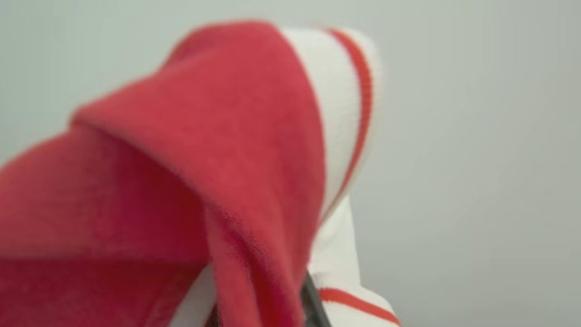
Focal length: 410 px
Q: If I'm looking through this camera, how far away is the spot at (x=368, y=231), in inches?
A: 25.2
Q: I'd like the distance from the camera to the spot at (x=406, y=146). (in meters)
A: 0.614
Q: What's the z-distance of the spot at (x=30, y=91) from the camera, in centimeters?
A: 63.3
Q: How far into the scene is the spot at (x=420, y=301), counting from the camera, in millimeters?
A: 661
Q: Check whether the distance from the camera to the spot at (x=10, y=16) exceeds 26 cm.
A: yep
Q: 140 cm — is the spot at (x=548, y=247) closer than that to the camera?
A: yep
